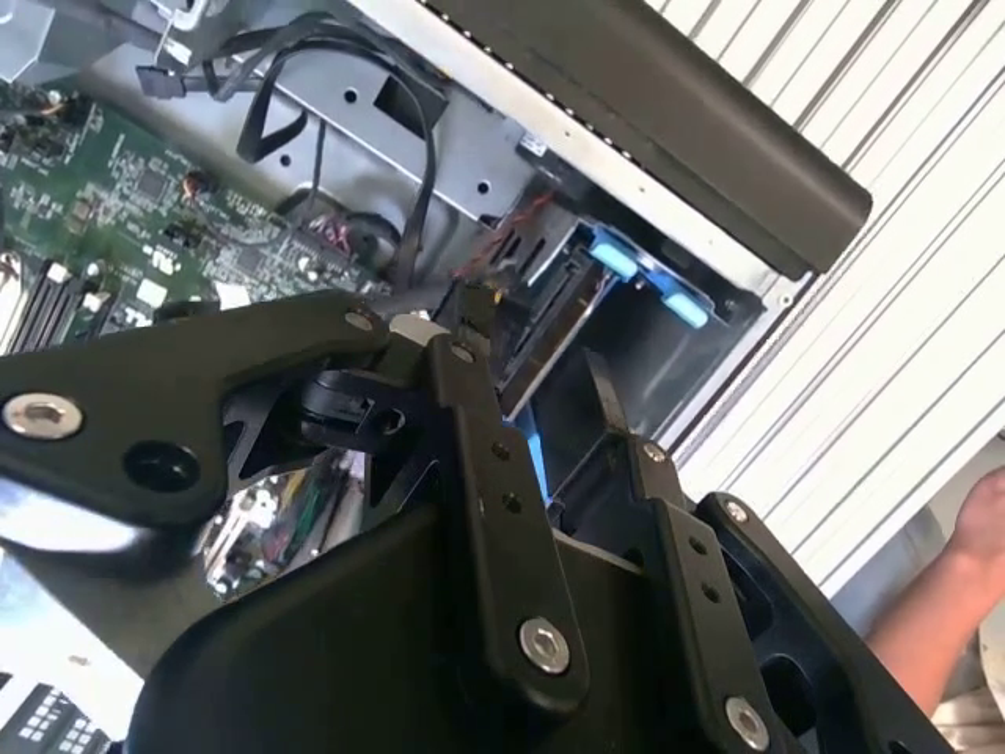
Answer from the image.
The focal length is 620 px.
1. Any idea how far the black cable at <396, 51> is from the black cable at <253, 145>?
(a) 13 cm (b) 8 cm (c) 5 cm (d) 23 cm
(b) 8 cm
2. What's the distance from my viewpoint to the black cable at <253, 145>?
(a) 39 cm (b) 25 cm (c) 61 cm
(b) 25 cm
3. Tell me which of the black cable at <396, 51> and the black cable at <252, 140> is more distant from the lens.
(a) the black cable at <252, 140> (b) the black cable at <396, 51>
(a) the black cable at <252, 140>
